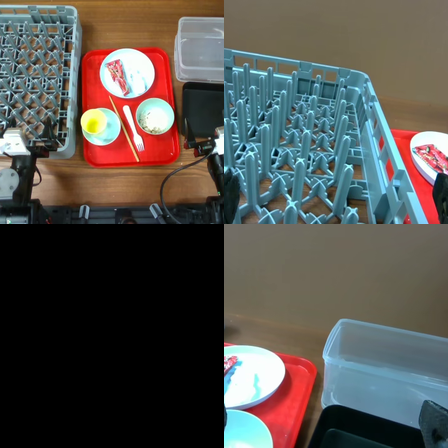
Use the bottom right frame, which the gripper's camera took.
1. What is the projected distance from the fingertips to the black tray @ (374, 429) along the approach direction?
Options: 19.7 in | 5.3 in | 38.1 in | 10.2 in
5.3 in
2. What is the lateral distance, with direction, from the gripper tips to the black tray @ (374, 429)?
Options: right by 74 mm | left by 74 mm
right by 74 mm
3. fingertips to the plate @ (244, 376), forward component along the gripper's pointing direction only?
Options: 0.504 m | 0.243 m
0.243 m
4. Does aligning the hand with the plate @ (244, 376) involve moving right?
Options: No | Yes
No
